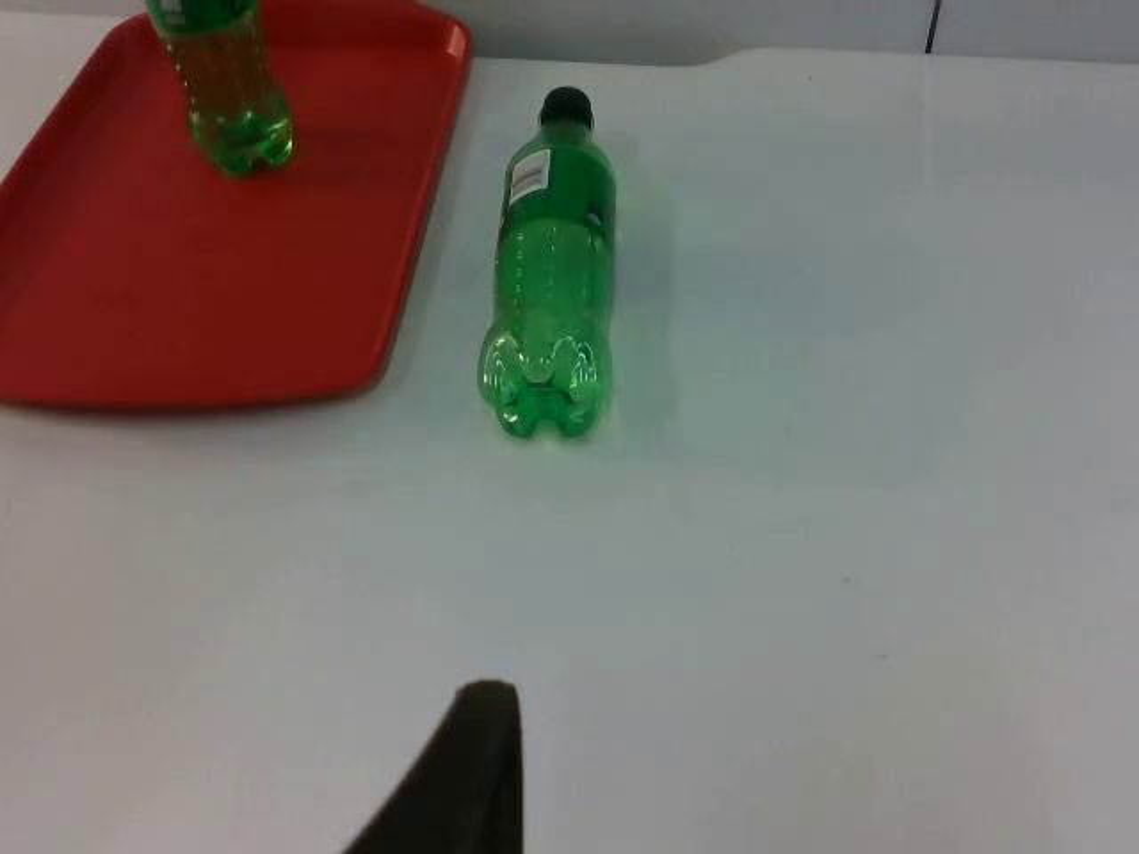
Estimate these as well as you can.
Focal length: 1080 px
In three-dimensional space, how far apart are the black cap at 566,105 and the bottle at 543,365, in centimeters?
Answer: 20.8 centimeters
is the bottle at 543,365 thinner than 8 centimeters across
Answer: yes
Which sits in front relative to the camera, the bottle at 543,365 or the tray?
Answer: the bottle
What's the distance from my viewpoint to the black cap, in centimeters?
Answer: 61.4 centimeters
